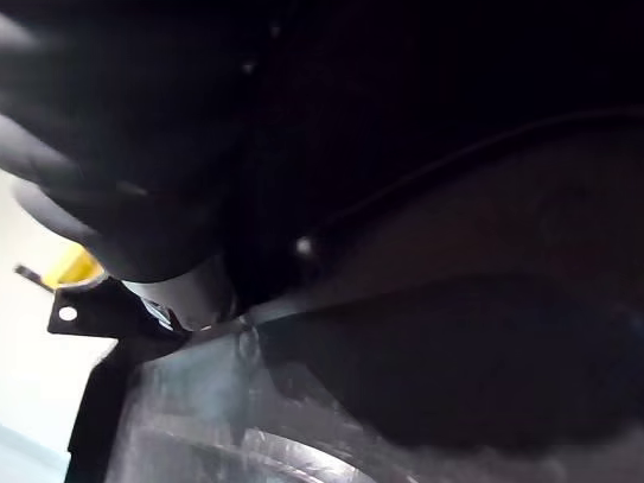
How far apart are pixel (626, 245) and pixel (591, 144) in real space, point to point? Measure in mm.
24
What's the z-distance of pixel (208, 158) from the camera? Measure in mm.
67
What's the range from the camera to pixel (329, 387)? Measure in mm.
91
Please report the distance between the lens and pixel (578, 255). Measure in mm.
81
Checking: how far is pixel (368, 324) from pixel (329, 387)? Measure in mm.
19
How much distance separates the camera from pixel (359, 302)? Measure in mm.
97
Camera distance of pixel (368, 324)? Measure in mm.
93
How far does the camera sit from pixel (591, 144)? Measure in mm.
85
